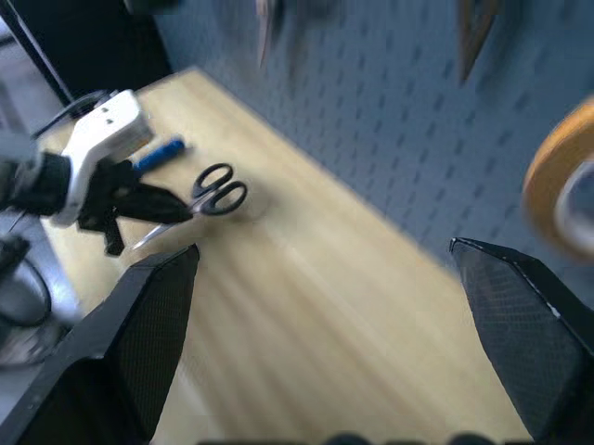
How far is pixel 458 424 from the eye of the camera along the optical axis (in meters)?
0.267

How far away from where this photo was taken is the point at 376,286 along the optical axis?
1.089 ft

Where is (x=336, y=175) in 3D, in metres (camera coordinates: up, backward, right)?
(0.052, -0.400, 0.046)

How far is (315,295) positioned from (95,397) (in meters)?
0.276

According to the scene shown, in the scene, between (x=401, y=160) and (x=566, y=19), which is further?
(x=401, y=160)

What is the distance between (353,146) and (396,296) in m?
0.144

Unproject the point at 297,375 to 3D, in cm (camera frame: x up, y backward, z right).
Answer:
(-12.3, -29.5, 0.3)

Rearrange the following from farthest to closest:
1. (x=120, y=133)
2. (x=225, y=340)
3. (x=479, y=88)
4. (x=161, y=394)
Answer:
(x=225, y=340)
(x=120, y=133)
(x=479, y=88)
(x=161, y=394)

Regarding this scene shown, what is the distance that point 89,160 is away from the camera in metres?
0.274

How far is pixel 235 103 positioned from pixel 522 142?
0.388 meters

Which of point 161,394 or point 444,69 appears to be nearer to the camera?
point 161,394

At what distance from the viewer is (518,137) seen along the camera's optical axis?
8.20 inches

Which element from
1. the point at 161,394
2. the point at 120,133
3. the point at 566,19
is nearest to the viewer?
the point at 161,394

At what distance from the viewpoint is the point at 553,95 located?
180mm

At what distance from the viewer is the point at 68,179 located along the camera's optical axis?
0.277 m

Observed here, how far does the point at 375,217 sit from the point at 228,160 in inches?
7.40

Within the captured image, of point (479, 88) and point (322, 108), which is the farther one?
point (322, 108)

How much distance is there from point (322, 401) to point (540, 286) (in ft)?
0.819

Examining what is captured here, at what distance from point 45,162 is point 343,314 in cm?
26.7

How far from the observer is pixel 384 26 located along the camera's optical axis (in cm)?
23.7

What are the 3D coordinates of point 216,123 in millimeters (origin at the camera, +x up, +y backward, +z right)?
(133, -487, -103)

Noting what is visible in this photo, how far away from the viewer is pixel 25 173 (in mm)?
259

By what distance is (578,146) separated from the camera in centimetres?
13.6
